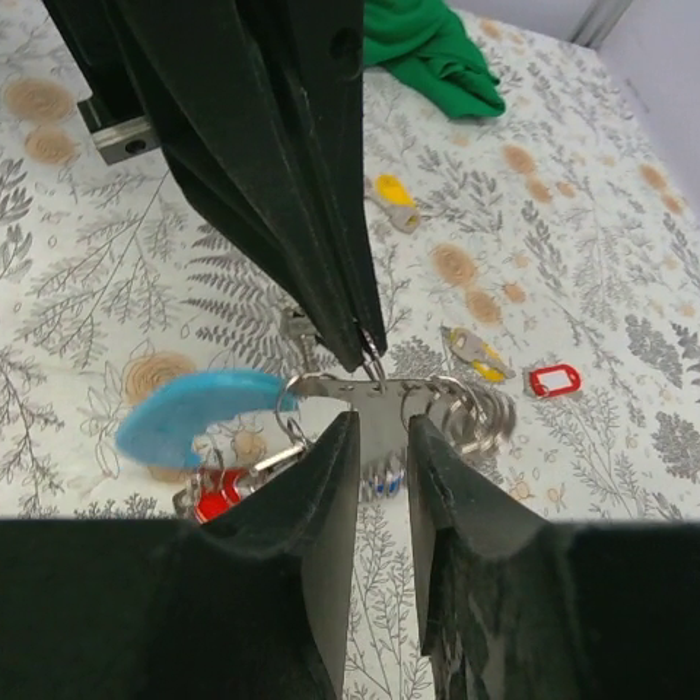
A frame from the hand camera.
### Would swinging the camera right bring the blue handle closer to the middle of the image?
no

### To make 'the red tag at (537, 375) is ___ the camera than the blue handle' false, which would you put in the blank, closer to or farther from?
closer to

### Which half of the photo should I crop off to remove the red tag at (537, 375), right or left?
right

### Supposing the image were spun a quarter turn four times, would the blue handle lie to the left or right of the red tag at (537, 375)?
left

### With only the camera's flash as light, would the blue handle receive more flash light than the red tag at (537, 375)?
yes

